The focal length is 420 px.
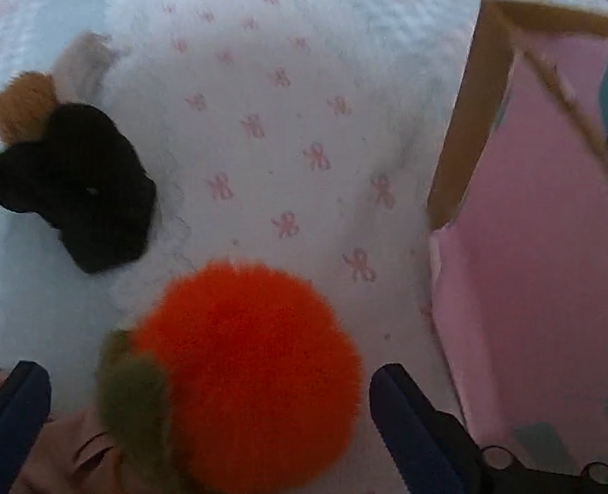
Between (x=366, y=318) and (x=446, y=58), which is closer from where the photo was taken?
(x=366, y=318)

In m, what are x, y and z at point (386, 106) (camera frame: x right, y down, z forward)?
(0.044, -0.070, 0.204)

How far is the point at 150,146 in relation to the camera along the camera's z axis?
0.19 m

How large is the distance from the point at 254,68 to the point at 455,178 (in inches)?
5.26

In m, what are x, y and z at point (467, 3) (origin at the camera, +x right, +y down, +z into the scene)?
(0.135, -0.180, 0.267)

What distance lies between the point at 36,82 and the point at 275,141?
4.58 inches

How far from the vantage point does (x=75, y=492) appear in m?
0.10

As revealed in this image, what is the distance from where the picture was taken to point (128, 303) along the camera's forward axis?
150 mm

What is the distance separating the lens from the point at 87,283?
153mm

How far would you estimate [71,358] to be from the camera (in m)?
0.14

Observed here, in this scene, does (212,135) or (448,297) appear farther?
(212,135)

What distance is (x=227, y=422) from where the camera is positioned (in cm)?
9.9

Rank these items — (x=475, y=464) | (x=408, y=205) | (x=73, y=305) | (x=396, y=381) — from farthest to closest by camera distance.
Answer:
(x=408, y=205) → (x=73, y=305) → (x=396, y=381) → (x=475, y=464)

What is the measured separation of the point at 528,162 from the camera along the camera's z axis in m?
0.09

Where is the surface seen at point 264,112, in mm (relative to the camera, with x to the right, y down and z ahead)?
(-18, -66, 199)

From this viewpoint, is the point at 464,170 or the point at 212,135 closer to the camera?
the point at 464,170

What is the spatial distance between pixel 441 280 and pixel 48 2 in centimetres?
36.2

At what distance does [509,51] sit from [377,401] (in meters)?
0.10

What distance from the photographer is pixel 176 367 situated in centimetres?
10.2

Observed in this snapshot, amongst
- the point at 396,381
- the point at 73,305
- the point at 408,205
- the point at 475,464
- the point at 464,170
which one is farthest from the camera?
the point at 408,205

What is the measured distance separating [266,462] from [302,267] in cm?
7.8

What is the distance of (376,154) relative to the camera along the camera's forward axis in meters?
0.19

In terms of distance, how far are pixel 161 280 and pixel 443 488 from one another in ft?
0.41
